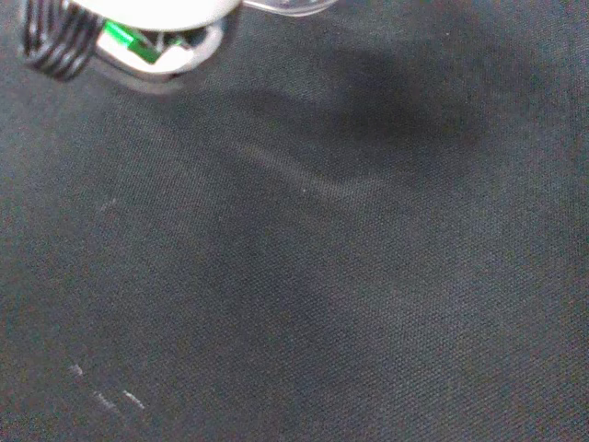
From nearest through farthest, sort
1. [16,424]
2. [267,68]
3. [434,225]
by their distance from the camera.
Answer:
[16,424] → [434,225] → [267,68]

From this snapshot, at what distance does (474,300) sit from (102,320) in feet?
0.294

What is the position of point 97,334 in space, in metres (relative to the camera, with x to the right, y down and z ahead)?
(-0.047, 0.027, 0.134)

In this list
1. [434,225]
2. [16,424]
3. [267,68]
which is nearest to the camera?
[16,424]

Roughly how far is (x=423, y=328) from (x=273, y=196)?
5.1cm

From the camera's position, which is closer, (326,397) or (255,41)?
(326,397)

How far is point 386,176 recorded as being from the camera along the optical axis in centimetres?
15.2

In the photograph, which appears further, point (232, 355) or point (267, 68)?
point (267, 68)

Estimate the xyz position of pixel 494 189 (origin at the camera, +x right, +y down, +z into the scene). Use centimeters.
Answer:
(5.2, -0.9, 15.0)

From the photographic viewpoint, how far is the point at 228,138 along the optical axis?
6.23 inches

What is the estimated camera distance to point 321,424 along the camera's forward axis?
12.5 centimetres

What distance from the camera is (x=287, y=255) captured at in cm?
14.2

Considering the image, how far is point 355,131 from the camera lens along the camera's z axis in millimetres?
159

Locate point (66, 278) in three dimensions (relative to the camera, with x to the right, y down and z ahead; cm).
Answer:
(-5.7, 1.4, 14.1)

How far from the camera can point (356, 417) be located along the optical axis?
0.410 feet

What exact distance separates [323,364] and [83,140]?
0.091 m

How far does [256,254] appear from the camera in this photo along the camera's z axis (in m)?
0.143

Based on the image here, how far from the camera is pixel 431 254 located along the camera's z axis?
14.2 centimetres

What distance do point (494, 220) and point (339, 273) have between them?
43 mm

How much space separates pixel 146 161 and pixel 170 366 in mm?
57

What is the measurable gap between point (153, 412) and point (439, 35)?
0.134 m

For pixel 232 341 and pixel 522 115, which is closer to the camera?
pixel 232 341

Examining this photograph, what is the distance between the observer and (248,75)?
0.168m
